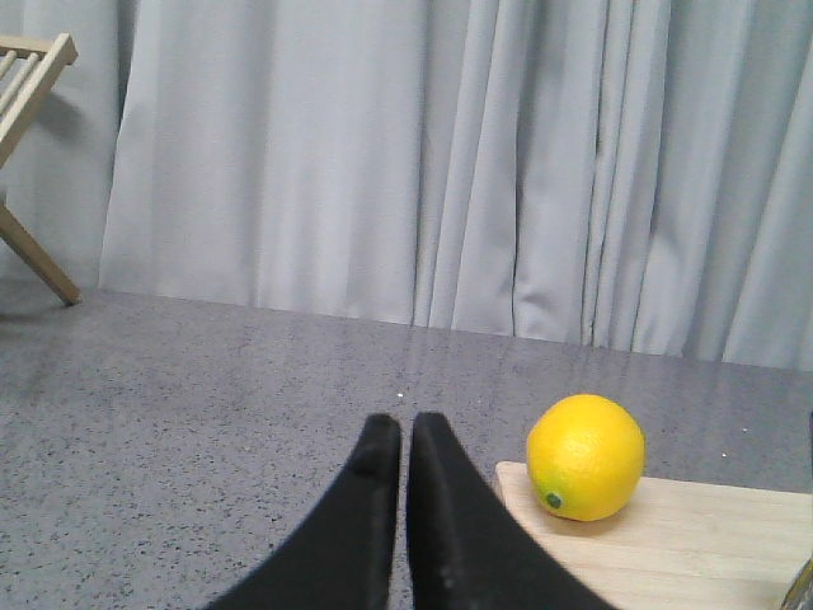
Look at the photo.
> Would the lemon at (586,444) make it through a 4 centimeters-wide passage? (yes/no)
no
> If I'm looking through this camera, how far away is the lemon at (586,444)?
roughly 36.1 centimeters
